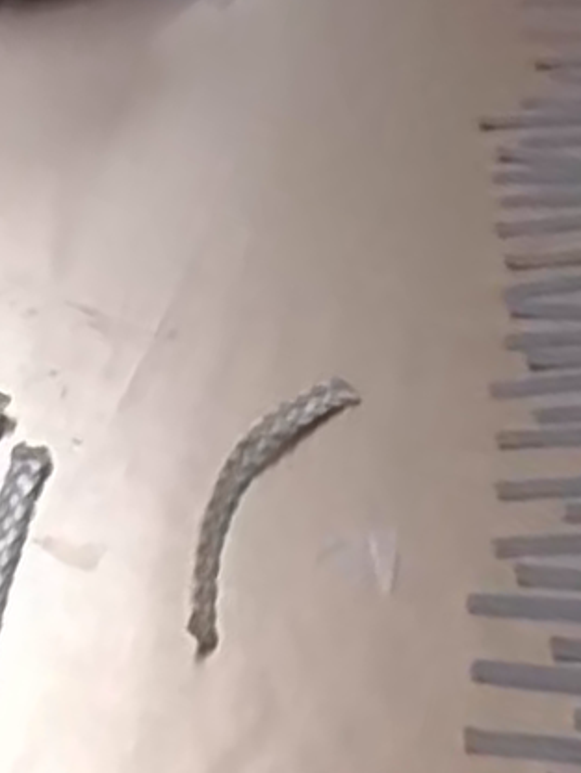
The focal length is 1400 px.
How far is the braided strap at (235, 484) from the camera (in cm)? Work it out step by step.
Edges: (340, 379), (190, 634)
Actual size ≈ 10.8 cm
Apparent size = sqrt((340 - 190)^2 + (634 - 379)^2) = 296 px
Depth = focal length * actual size / apparent size = 1400 * 10.8 / 296 = 51.1 cm
